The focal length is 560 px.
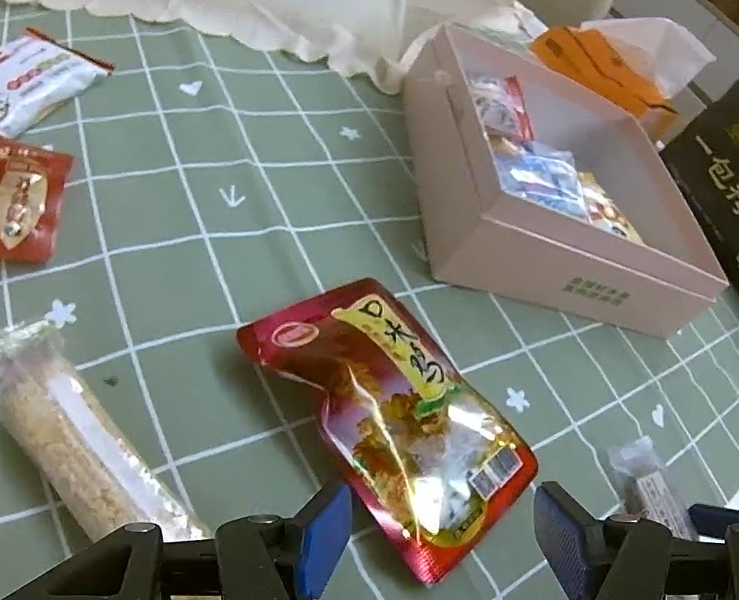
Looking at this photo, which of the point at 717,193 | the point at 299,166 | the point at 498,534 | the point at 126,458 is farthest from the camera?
the point at 717,193

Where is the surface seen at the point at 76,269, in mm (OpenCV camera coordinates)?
(-127, -16, 219)

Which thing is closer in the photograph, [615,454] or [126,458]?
[126,458]

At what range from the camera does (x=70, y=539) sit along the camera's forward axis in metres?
0.157

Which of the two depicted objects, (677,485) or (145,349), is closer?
(145,349)

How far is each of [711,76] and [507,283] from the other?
1232 millimetres

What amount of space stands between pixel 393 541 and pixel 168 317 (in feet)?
0.413

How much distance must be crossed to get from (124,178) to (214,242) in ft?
0.200

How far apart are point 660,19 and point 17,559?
0.629 m

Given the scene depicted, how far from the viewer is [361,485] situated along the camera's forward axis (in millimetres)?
195

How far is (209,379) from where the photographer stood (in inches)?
8.44

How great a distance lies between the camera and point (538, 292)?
0.311 m

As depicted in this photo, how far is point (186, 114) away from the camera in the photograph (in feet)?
0.999

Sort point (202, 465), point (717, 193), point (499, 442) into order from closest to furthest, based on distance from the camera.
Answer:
point (202, 465)
point (499, 442)
point (717, 193)

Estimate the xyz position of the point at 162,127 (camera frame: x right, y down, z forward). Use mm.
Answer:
(-117, -98, 291)

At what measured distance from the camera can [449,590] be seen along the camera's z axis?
0.194 m

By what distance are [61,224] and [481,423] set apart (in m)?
0.212

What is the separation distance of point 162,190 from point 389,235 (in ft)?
0.409

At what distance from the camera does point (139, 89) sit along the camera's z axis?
0.302 meters

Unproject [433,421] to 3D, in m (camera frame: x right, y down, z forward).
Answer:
(0.026, 0.049, 0.224)

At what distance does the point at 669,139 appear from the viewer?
1.800ft

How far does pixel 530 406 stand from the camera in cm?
27.2

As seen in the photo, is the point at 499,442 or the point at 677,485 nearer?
the point at 499,442
